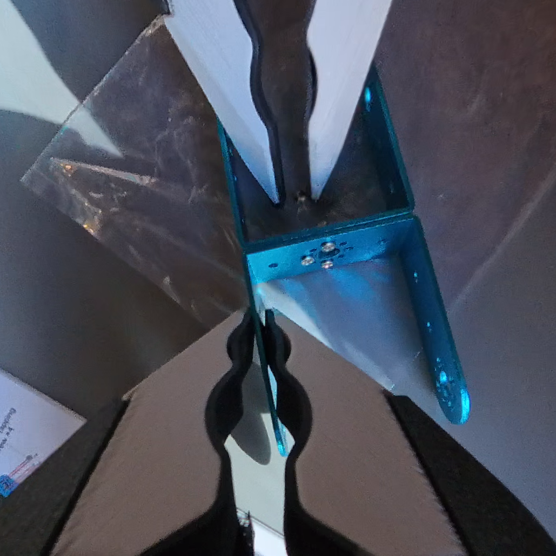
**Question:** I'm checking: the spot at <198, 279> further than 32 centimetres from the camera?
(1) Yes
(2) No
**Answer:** 2

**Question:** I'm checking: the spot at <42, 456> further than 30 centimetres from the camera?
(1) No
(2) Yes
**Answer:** 1

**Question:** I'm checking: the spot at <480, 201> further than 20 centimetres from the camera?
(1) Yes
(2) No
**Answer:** 2

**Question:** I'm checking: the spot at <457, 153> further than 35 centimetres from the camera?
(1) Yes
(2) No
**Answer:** 2

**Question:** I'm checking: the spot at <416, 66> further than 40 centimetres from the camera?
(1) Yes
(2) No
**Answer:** 2

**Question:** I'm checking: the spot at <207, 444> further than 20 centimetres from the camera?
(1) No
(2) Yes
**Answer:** 1

